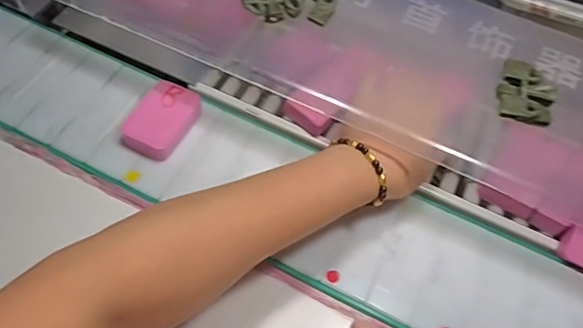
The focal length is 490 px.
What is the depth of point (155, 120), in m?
0.438
